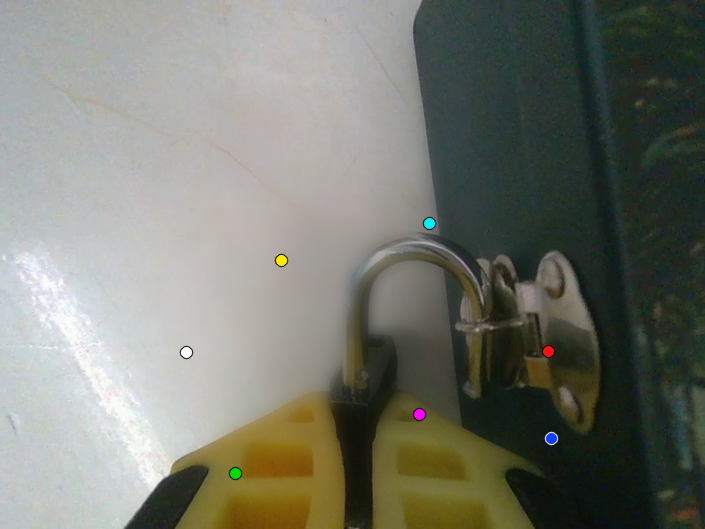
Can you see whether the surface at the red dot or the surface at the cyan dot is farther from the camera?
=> the surface at the cyan dot
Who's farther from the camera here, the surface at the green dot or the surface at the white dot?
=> the surface at the white dot
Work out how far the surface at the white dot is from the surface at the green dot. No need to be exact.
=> around 6 centimetres
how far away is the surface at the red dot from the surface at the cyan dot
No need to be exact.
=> around 6 centimetres
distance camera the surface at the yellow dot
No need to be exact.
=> around 12 centimetres
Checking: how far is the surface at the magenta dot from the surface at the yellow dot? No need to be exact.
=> around 6 centimetres
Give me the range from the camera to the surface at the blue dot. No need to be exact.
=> around 7 centimetres
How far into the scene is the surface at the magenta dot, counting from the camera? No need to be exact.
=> around 8 centimetres
